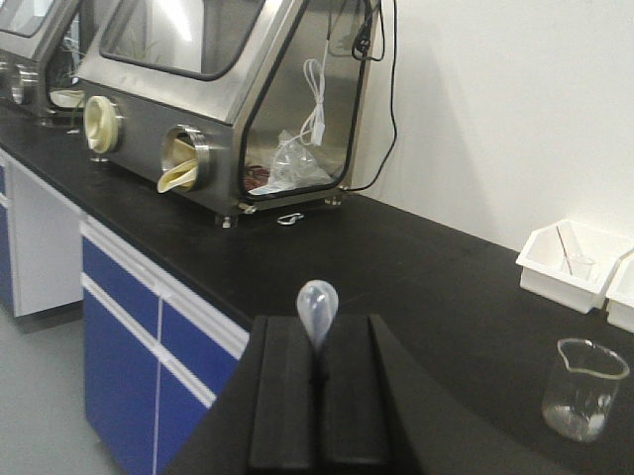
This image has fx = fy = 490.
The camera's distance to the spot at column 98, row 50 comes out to 134cm.
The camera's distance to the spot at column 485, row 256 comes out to 114cm.
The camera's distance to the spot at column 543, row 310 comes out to 91cm.
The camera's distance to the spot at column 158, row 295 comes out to 98cm.
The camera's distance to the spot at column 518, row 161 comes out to 117cm.
